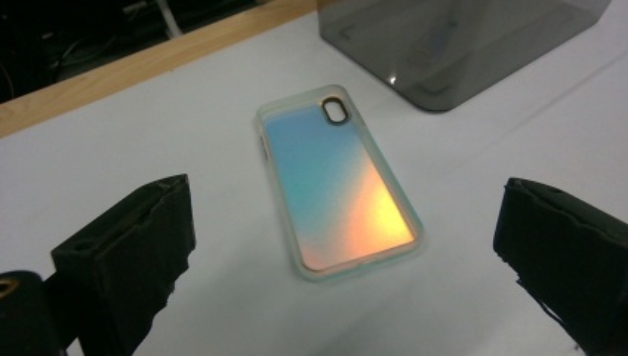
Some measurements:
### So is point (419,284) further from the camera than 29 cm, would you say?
No.

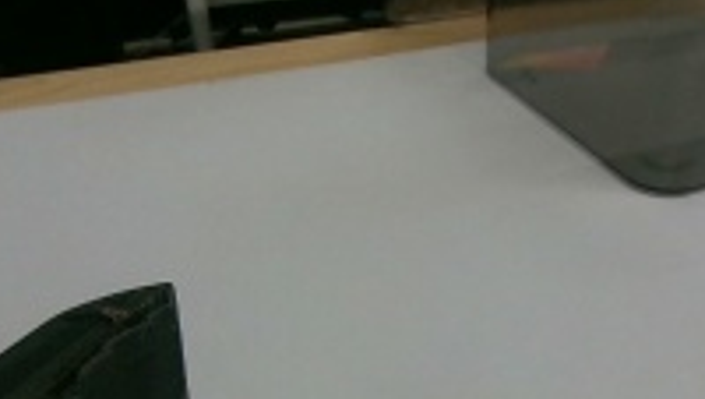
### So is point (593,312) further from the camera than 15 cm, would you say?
Yes.

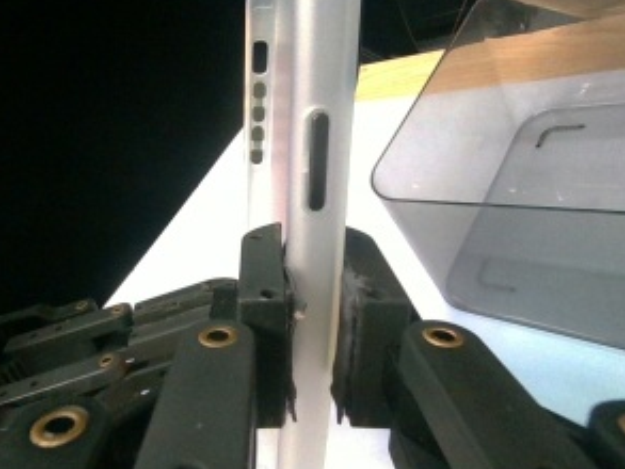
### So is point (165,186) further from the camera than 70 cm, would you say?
Yes.

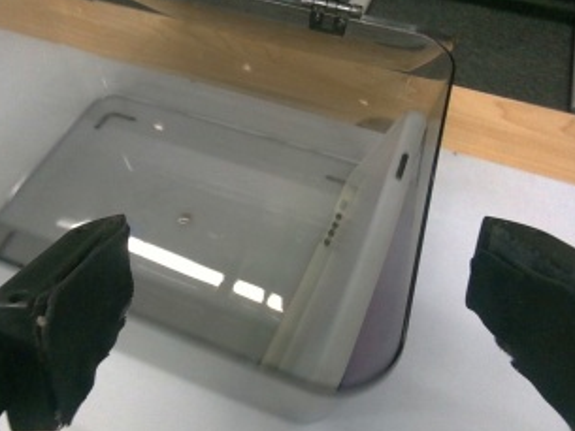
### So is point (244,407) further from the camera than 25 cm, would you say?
No.

